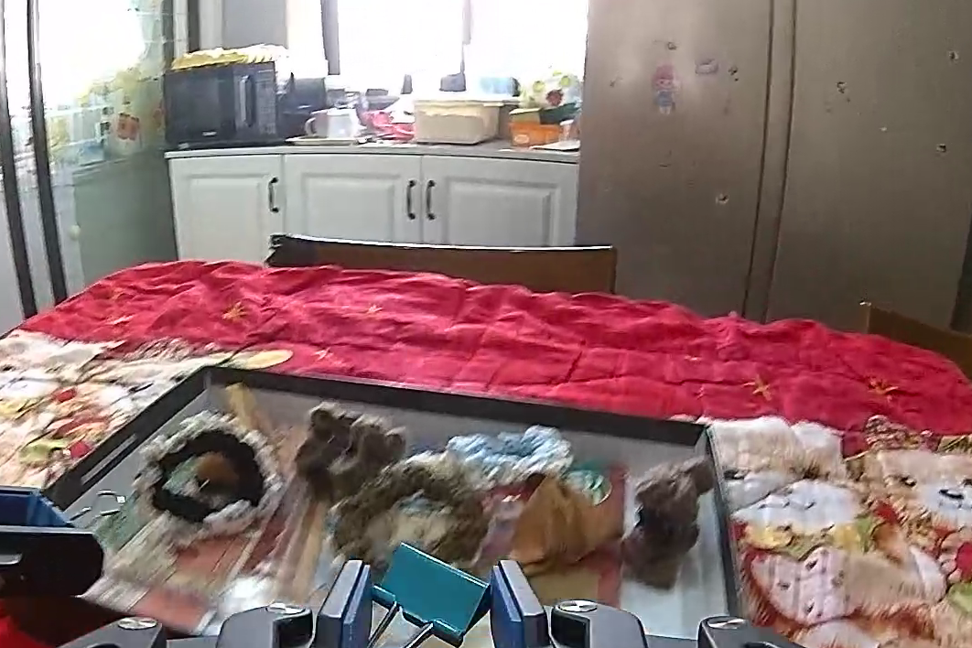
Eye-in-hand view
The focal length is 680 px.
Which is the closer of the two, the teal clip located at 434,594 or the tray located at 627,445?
The teal clip.
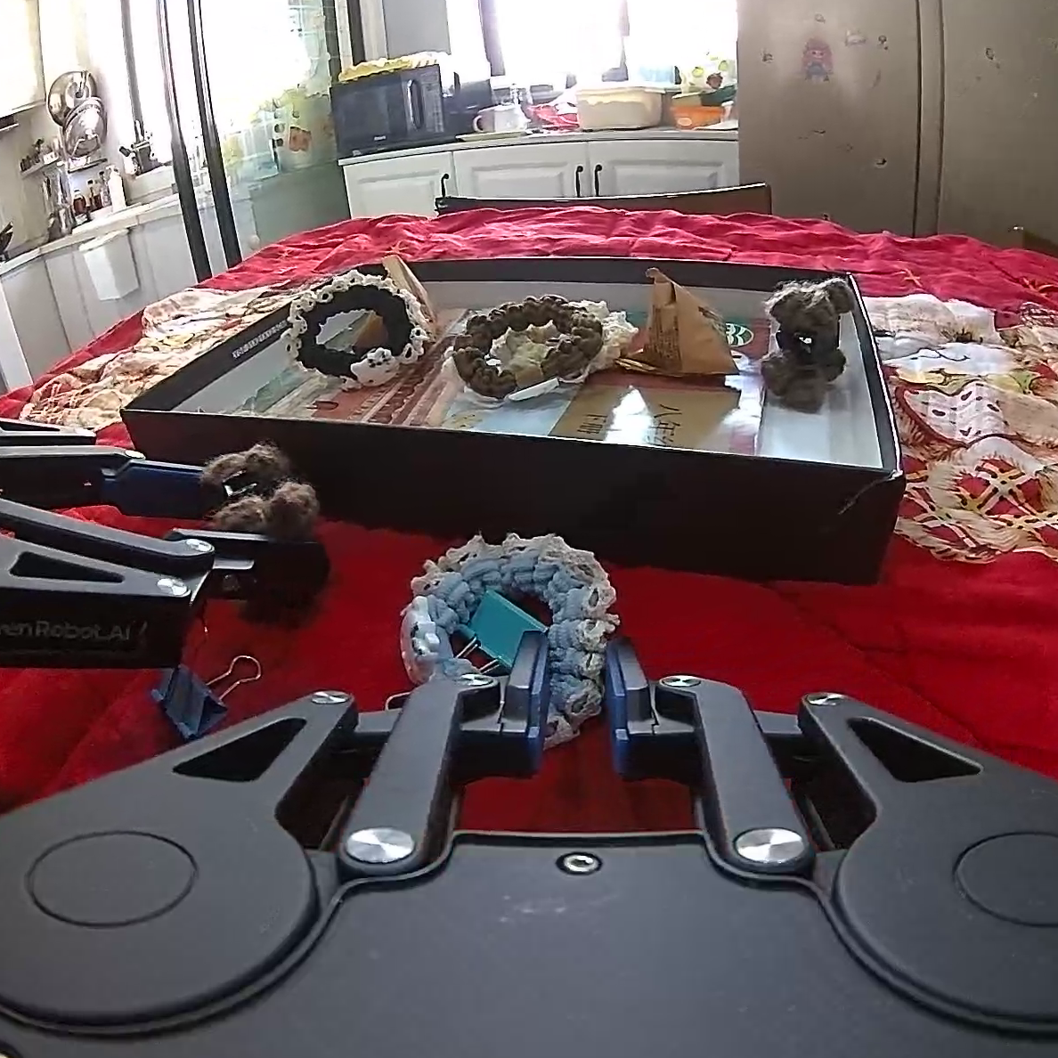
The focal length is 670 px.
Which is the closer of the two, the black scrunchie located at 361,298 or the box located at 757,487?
The box.
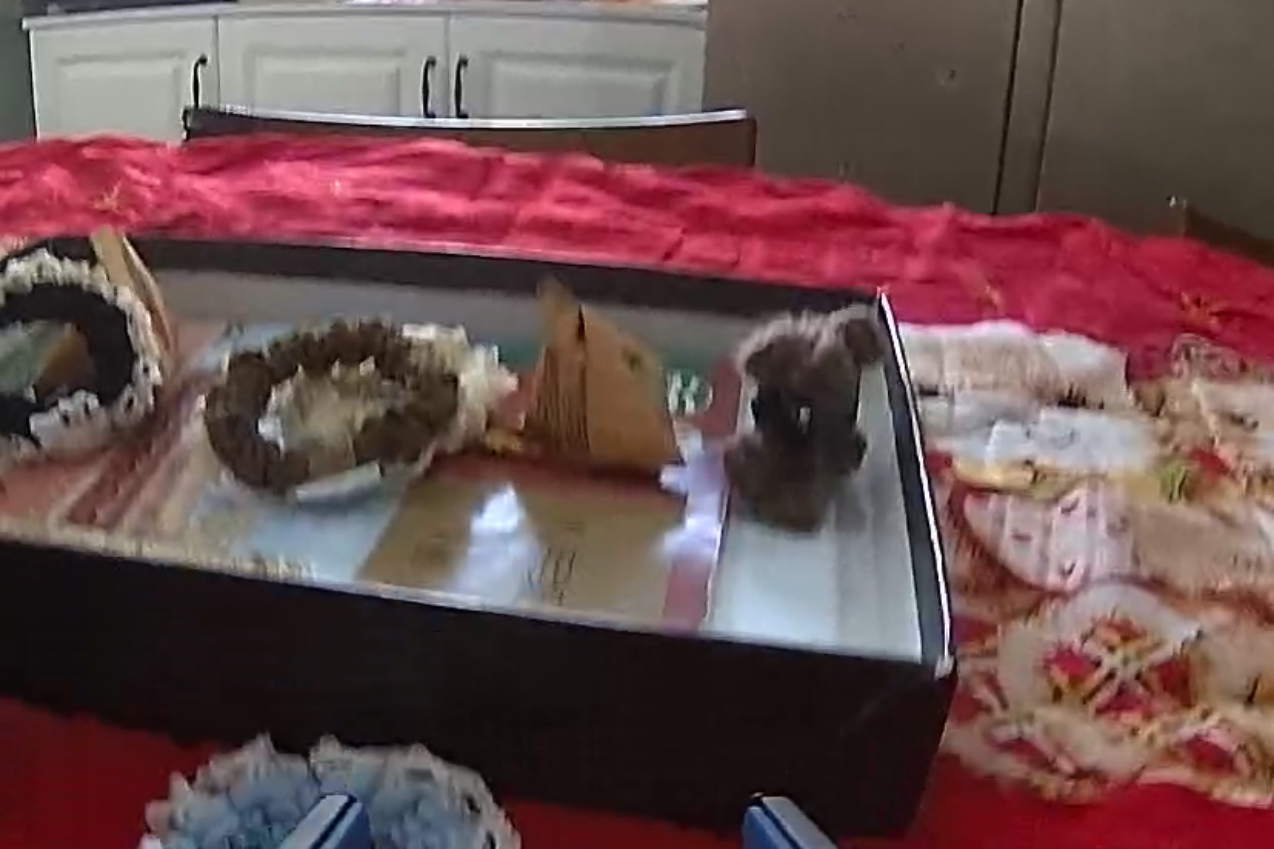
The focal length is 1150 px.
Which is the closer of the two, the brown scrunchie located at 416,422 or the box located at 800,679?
The box.
